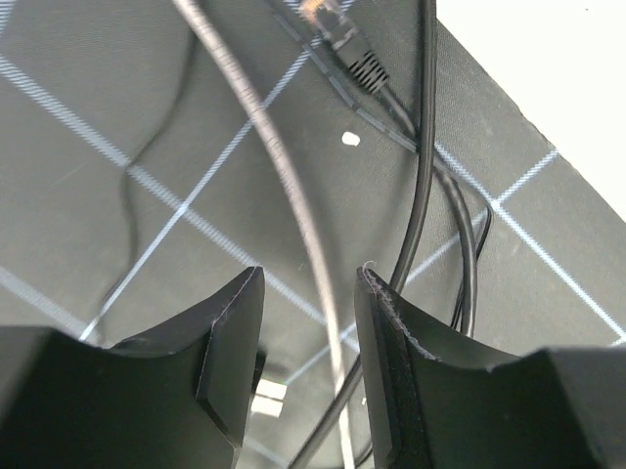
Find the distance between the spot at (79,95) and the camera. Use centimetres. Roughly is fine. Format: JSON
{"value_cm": 17}
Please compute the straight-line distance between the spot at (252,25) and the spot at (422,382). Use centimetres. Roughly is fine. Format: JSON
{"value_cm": 15}
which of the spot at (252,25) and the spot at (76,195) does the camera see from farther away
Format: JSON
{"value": "spot at (76,195)"}
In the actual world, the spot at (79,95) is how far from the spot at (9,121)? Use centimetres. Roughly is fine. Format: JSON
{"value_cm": 4}
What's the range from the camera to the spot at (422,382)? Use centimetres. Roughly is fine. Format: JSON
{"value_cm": 7}
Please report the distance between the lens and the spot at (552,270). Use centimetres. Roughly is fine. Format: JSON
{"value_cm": 19}
